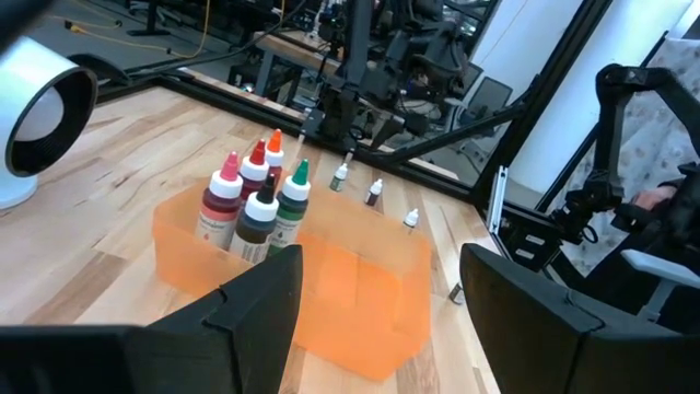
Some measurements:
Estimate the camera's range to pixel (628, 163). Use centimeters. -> 235.2 cm
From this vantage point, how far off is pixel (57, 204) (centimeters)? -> 36.5 cm
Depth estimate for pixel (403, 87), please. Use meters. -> 0.554 m
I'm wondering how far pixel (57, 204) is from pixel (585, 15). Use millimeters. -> 878 mm
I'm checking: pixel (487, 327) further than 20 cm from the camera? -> Nope
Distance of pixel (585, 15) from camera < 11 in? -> Nope
